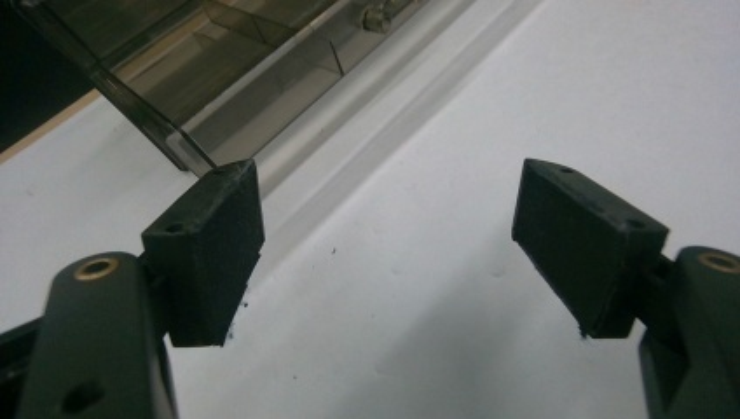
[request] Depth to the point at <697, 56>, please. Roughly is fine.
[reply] ~6in
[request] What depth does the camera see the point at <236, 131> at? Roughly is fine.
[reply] ~6in
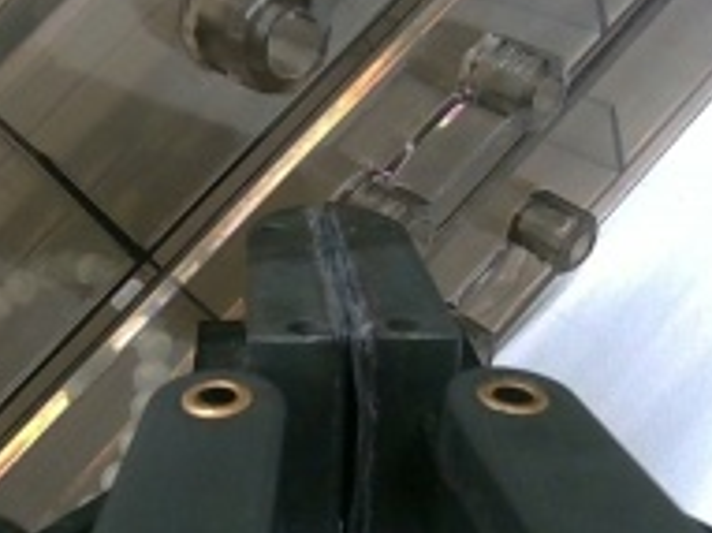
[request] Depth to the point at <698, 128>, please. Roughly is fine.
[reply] ~6in
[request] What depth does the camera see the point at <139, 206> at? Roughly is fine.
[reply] ~3in
